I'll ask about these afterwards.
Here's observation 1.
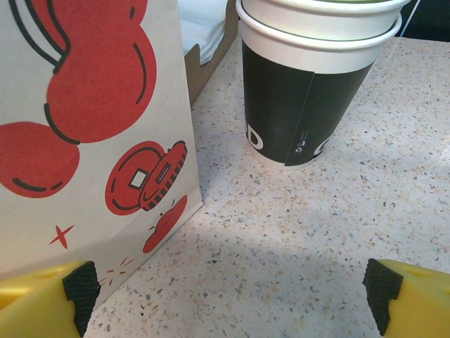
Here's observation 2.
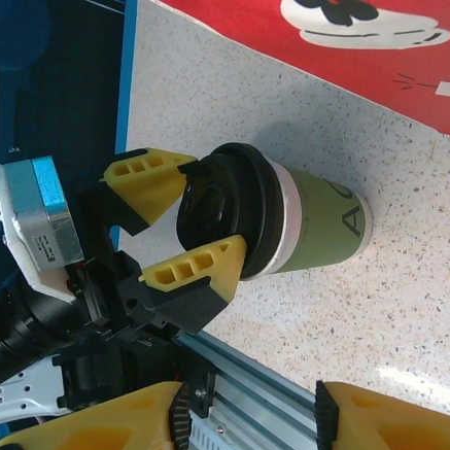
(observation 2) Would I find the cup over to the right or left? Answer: Right
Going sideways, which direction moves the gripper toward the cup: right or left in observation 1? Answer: Right
